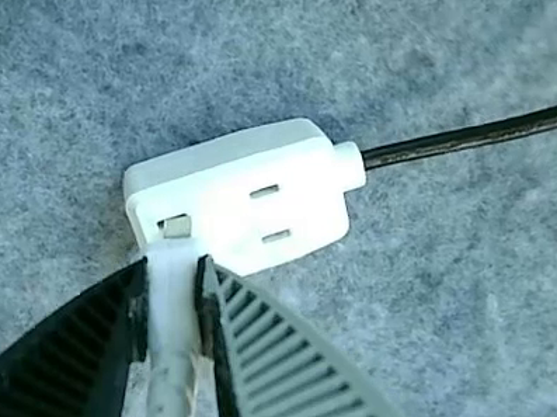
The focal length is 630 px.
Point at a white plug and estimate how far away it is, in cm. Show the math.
Position in the image: (258, 193)
Edge pixels: (136, 237), (362, 165)
Size in the image = sqrt((362 - 136)^2 + (237 - 165)^2) = 237 px
Actual size: about 5.2 cm
Distance from the camera = focal length * actual size / size in the image = 630 * 5.2 / 237 = 13.8 cm
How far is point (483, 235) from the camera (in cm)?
16.7
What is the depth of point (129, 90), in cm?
14.3
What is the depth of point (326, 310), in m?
0.170
